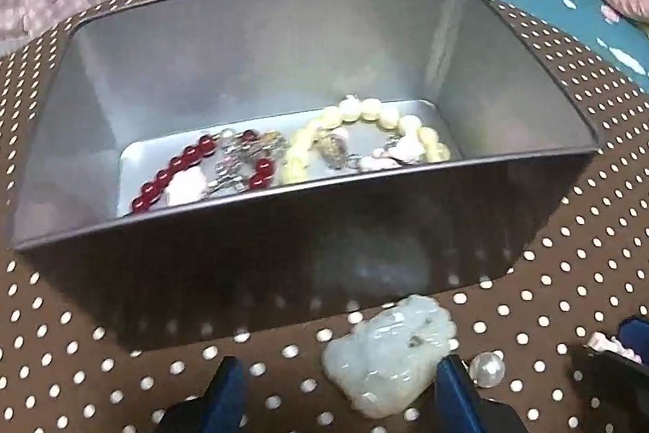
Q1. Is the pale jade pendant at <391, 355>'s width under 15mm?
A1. no

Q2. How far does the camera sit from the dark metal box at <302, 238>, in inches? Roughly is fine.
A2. Approximately 4in.

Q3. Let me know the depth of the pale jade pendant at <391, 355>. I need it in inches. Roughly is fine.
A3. It's 5in away.

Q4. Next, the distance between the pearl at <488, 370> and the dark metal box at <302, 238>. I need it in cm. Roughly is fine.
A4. Best guess: 8cm.

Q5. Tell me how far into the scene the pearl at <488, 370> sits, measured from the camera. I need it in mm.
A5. 127mm from the camera.

